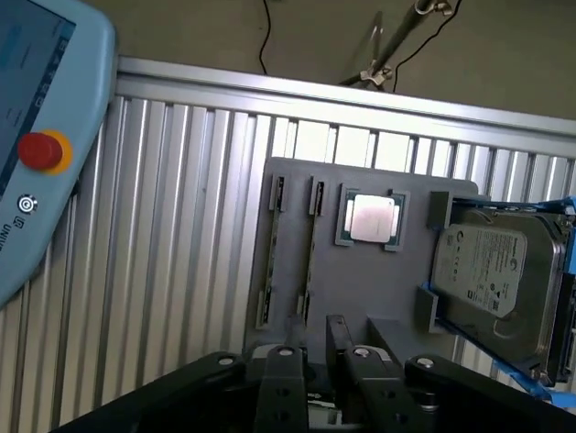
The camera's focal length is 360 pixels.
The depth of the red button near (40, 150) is 280 mm.
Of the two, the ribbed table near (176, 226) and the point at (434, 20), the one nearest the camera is the ribbed table near (176, 226).
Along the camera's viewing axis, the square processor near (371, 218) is 333 mm out.
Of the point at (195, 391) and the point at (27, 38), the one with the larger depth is the point at (27, 38).
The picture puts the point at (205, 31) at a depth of 1136 mm.
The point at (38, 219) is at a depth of 305 mm.
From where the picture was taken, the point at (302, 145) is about 349 mm away.
